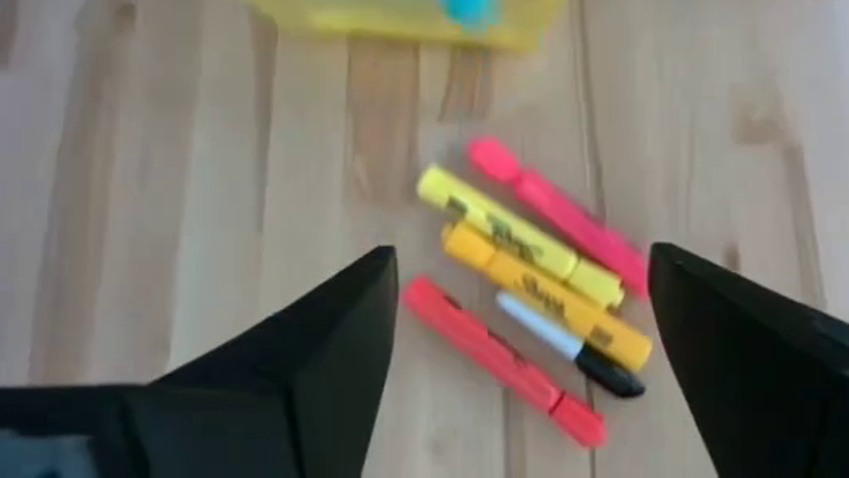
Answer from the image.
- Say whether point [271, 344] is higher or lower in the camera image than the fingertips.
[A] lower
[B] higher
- A
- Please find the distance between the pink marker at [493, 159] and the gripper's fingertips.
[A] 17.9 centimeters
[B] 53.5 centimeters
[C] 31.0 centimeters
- A
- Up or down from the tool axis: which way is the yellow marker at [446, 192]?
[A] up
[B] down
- B
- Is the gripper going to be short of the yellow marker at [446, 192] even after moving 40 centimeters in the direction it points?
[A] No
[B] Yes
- A
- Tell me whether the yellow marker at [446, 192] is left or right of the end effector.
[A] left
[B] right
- A
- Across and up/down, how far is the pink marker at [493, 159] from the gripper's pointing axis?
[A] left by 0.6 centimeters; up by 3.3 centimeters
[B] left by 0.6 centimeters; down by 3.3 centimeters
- B
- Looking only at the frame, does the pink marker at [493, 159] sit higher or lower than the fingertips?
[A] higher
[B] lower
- A
